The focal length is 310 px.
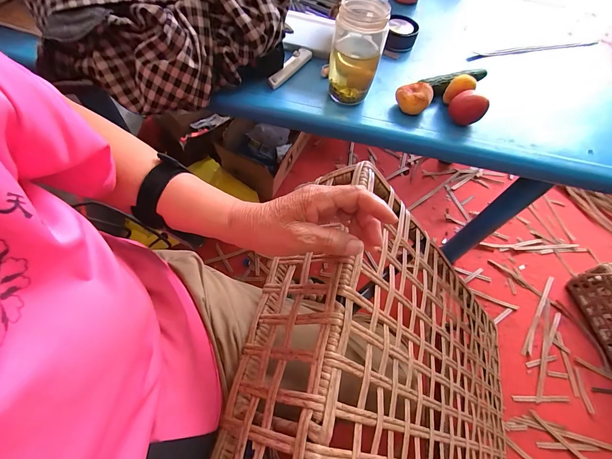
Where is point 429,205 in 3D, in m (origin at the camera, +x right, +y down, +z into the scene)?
(0.409, -0.079, 1.034)

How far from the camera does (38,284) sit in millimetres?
162

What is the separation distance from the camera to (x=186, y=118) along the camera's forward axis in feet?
3.205

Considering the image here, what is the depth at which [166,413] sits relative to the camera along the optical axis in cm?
26.7

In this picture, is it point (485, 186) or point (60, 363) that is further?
point (485, 186)

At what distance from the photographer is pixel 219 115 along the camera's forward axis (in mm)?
1008

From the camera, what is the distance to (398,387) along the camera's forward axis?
359 mm

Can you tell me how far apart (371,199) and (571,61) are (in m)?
0.775

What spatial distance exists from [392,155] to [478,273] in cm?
47.1

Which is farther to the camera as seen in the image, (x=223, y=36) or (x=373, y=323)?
(x=223, y=36)

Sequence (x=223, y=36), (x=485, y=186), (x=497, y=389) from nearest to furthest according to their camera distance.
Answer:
(x=223, y=36), (x=497, y=389), (x=485, y=186)

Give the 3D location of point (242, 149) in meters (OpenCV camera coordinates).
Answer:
(-0.188, -0.235, 0.922)

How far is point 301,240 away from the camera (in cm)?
27.4

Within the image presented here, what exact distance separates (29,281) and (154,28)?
38.7 centimetres

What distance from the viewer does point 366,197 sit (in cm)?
28.3

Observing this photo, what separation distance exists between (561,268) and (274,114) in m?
0.994

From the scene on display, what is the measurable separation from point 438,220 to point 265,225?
86.6 centimetres

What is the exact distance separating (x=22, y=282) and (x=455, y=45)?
30.19 inches

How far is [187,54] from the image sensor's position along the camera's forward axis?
40.1cm

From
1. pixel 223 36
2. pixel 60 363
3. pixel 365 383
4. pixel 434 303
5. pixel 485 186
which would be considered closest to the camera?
pixel 60 363

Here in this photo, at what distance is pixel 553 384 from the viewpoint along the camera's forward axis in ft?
2.585

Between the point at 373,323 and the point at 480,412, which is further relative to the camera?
the point at 480,412

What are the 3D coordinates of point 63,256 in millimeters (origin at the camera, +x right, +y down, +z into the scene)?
(-129, 14, 166)
